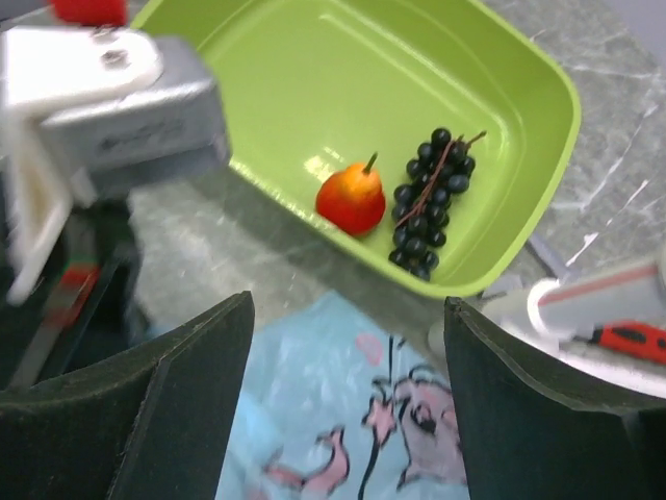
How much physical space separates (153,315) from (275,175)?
0.525ft

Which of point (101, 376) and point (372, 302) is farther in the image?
point (372, 302)

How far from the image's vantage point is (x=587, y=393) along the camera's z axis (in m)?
0.067

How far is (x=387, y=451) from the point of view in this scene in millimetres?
304

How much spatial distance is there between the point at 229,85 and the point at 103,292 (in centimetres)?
35.0

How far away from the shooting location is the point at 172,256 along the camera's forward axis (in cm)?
39.0

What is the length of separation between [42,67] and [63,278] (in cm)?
5.3

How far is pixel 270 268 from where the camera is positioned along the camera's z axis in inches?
15.83

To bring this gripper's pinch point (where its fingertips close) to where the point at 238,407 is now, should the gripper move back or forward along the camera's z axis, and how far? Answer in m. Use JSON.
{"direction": "forward", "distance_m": 0.139}

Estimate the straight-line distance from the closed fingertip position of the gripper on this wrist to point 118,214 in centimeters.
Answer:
8.1

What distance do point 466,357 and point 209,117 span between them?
0.089 metres

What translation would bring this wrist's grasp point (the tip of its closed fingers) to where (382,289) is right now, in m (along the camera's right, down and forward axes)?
(0.042, 0.018, 0.265)

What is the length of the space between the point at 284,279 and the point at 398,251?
10.3cm

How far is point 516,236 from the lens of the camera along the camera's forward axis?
1.166 ft

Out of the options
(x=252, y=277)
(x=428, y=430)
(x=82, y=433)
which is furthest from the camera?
(x=252, y=277)

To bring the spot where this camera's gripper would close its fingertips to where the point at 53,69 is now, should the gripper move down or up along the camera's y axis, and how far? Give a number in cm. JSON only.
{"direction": "up", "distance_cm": 5.9}

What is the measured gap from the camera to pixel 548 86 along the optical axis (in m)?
0.424

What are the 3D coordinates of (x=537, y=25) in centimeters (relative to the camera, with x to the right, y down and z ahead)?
(25.8, -28.3, 54.8)

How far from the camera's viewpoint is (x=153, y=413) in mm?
82

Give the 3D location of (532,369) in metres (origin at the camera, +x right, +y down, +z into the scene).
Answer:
(0.038, 0.022, 0.083)

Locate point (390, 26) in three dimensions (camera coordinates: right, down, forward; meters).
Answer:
(0.063, -0.241, 0.481)

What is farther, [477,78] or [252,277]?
[477,78]

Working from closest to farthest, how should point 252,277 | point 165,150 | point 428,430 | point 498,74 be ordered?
point 165,150 → point 428,430 → point 252,277 → point 498,74

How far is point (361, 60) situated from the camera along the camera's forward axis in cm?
47.6

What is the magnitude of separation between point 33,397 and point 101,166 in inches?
2.45

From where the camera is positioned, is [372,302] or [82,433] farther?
[372,302]

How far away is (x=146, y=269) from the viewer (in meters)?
0.384
